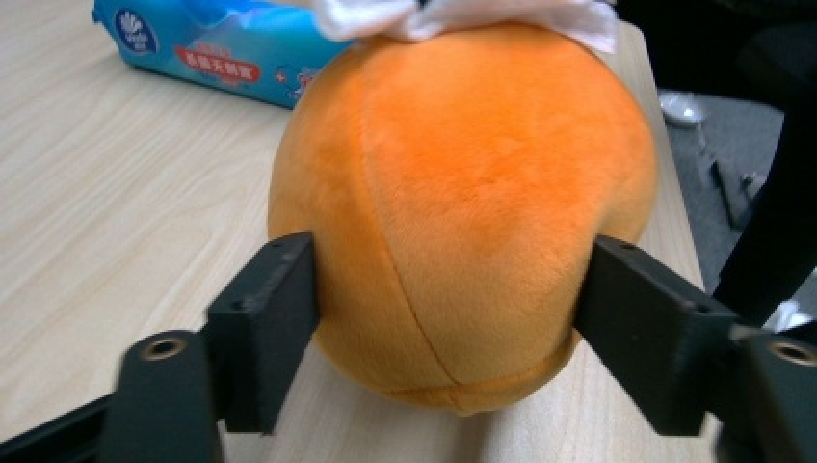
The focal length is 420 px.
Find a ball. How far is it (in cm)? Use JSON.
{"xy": [463, 193], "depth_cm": 7.8}
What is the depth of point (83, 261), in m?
0.187
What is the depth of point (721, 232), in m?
1.101
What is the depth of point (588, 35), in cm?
9.8
